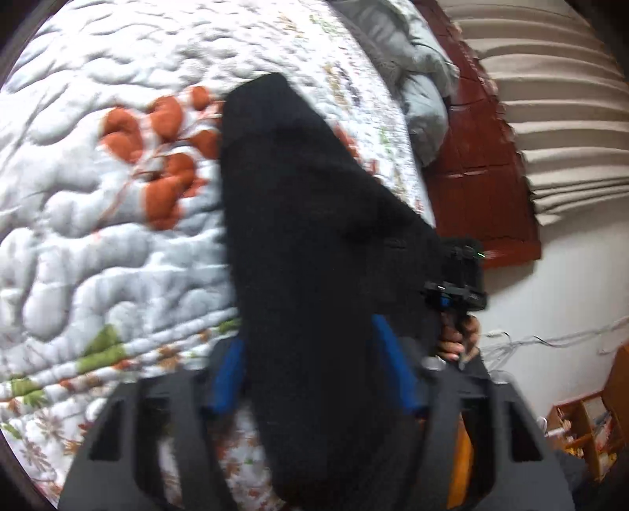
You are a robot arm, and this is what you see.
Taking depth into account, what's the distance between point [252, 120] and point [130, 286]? 9.6 centimetres.
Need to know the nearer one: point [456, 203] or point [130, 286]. Point [130, 286].
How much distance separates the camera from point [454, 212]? 96.3 centimetres.
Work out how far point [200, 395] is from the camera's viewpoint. 6.2 centimetres.
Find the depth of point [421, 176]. 91.5 centimetres.
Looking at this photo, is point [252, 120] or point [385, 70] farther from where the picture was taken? Point [385, 70].
